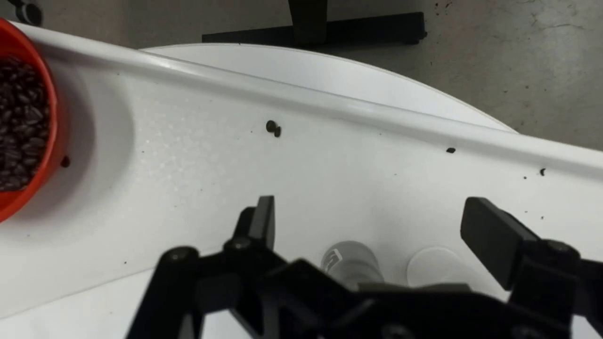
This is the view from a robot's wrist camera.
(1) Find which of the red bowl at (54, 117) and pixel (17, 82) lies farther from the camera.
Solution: Pixel (17, 82).
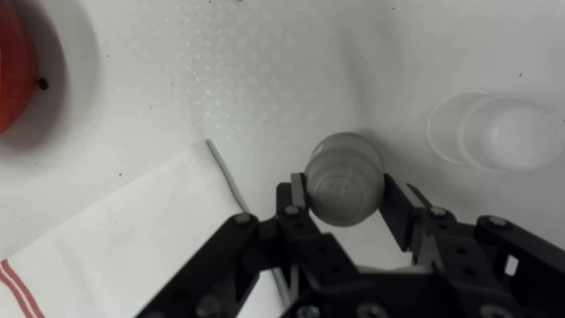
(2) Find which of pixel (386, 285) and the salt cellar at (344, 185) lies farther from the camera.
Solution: The salt cellar at (344, 185).
